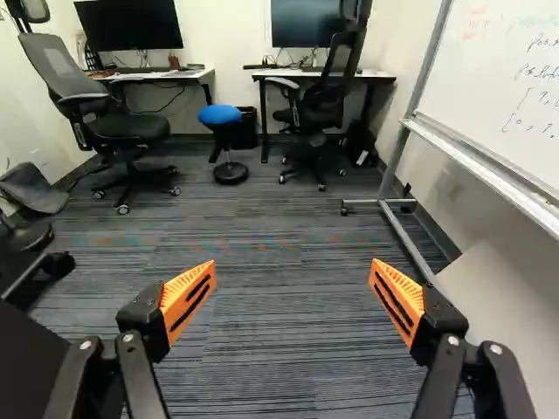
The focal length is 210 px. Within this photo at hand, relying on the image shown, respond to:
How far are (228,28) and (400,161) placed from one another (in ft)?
6.650

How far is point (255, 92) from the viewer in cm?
228.6

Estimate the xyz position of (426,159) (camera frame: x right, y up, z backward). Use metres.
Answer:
(0.976, 0.421, -1.426)

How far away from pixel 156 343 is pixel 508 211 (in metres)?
1.232

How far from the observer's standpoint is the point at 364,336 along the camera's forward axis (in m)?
0.912

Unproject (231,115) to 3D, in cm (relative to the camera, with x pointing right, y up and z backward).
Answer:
(-39.8, 75.7, -149.7)

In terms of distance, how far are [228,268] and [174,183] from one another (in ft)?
3.733

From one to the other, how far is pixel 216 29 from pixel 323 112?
4.741ft

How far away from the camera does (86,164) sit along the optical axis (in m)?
2.045

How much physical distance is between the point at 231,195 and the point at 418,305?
171.7 centimetres

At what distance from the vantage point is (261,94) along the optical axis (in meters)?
2.042

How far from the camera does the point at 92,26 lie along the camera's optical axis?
1.669 m

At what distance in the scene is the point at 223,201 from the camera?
167.1 cm

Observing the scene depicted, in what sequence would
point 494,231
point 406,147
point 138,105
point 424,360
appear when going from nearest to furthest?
point 424,360 → point 494,231 → point 406,147 → point 138,105

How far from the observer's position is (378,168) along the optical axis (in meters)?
2.107

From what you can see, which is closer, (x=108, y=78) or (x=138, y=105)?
(x=108, y=78)

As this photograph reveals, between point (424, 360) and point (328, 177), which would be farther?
point (328, 177)

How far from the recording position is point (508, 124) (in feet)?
2.067

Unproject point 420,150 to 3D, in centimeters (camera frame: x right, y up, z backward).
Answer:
(97.2, 50.2, -148.5)

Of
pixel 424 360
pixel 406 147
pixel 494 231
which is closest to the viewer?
pixel 424 360

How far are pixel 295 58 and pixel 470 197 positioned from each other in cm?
196.3

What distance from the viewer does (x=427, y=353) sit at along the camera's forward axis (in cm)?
10.8

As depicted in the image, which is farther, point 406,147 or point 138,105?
point 138,105
